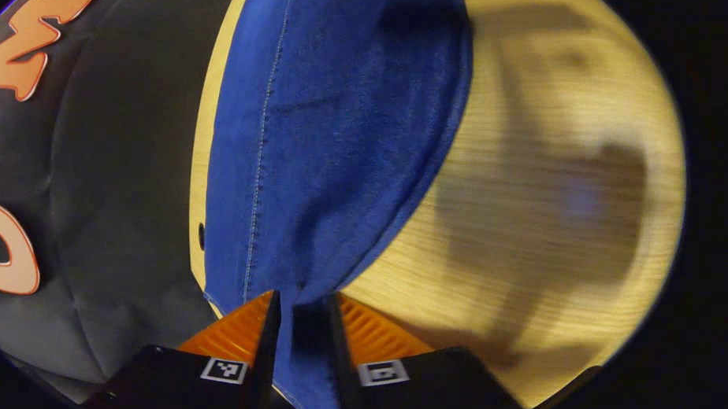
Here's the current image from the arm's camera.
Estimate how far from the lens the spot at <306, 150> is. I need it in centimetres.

15

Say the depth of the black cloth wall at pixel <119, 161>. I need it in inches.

12

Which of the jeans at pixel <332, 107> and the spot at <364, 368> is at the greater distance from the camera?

jeans at pixel <332, 107>

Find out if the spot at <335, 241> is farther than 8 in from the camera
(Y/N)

N.

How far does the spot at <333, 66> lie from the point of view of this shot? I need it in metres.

0.13

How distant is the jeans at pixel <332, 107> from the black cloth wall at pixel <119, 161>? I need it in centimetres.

48

